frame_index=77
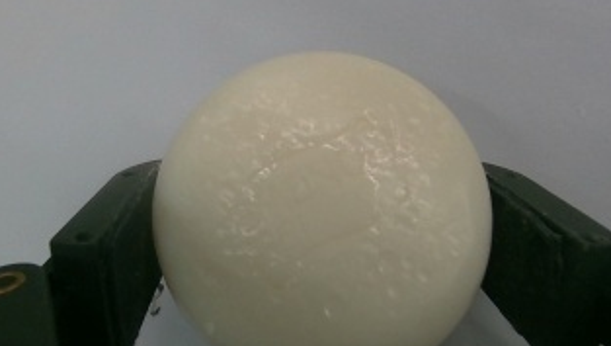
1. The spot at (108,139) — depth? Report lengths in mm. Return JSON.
{"estimate_mm": 116}
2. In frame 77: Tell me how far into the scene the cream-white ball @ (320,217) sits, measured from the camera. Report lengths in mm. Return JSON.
{"estimate_mm": 71}
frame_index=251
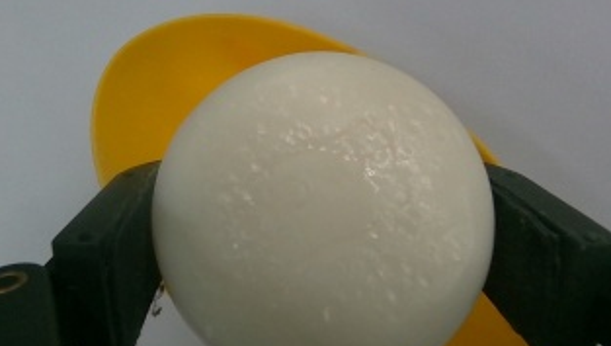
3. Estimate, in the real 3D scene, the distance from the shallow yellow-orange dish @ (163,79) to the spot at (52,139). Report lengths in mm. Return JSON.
{"estimate_mm": 86}
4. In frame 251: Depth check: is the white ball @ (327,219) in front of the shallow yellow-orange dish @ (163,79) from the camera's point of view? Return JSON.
{"estimate": true}
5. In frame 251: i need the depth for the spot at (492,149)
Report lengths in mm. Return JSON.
{"estimate_mm": 154}
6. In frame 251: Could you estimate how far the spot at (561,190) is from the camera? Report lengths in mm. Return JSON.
{"estimate_mm": 149}
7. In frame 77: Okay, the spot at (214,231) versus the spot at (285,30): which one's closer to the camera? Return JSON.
{"estimate": "spot at (214,231)"}
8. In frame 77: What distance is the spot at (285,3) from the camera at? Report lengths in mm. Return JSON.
{"estimate_mm": 122}
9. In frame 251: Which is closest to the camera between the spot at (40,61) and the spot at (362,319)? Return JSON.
{"estimate": "spot at (362,319)"}
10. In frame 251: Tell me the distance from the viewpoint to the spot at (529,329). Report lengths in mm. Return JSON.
{"estimate_mm": 77}
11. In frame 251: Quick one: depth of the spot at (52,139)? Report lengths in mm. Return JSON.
{"estimate_mm": 173}
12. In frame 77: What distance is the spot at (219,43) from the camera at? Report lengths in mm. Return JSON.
{"estimate_mm": 120}
